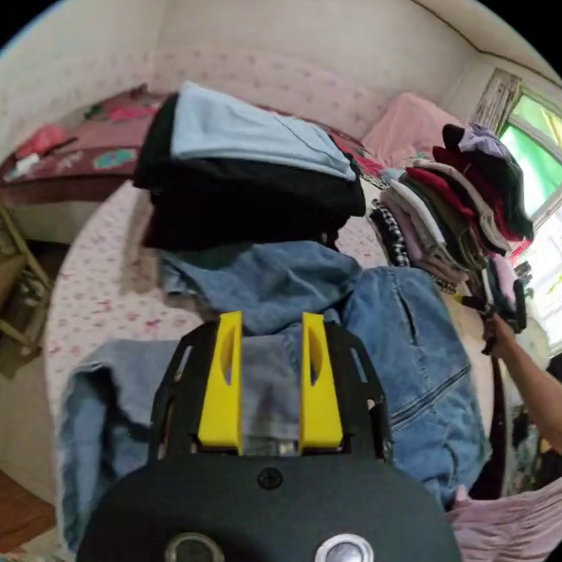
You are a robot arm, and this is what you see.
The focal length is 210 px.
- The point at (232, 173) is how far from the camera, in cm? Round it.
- 26 centimeters
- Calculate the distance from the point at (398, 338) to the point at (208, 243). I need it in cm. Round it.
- 40 centimeters
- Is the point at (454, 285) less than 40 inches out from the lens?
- yep
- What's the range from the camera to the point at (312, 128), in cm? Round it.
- 38 centimeters
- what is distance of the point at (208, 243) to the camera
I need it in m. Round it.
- 0.34 meters
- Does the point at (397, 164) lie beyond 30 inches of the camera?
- yep
